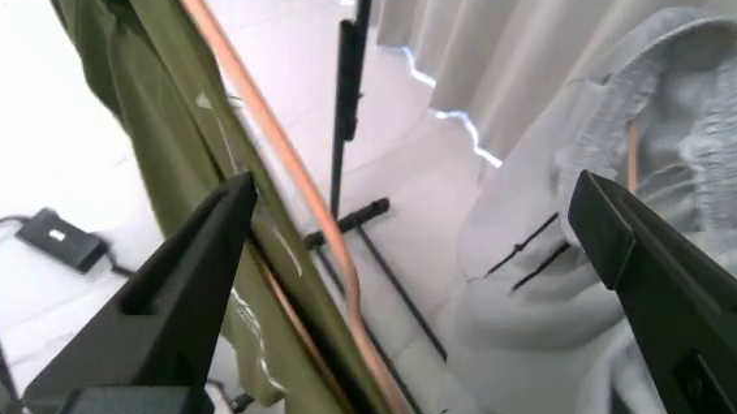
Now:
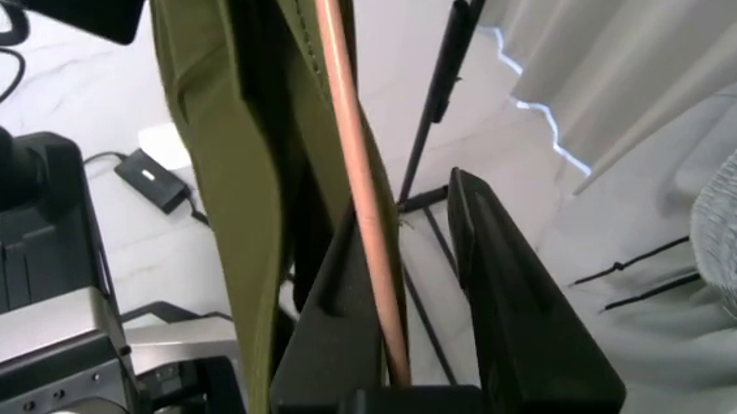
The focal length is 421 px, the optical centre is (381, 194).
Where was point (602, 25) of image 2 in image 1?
[494, 33]
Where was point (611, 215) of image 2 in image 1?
[512, 202]
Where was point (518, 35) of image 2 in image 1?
[427, 51]
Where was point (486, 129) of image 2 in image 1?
[406, 142]
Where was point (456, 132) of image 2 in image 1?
[379, 148]
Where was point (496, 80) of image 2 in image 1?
[410, 94]
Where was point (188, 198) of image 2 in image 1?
[106, 253]
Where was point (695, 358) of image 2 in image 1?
[573, 314]
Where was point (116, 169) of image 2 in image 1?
[18, 235]
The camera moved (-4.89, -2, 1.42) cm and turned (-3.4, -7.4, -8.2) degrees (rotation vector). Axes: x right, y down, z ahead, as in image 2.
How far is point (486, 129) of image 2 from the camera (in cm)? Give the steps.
In image 1: (406, 142)
Lens distortion: small
With the camera's turn undone = (406, 142) rotated by (3.4, 7.4, 8.2) degrees = (471, 124)
Parallax in x = 471 - 486 = -15 px
Pixels from centre = 471 - 381 = 90 px
Depth = (focal length × move right - pixels from centre × move ahead) / parallax = (421 × (-4.89) - 90 × 1.42) / (-15) = (-2058.69 - 127.8) / (-15) = -2186.49 / (-15) = 145.8 cm
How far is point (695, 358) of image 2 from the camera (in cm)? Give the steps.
In image 1: (573, 314)
Lens distortion: too large to triangulate
Depth ≈ 30.0 cm
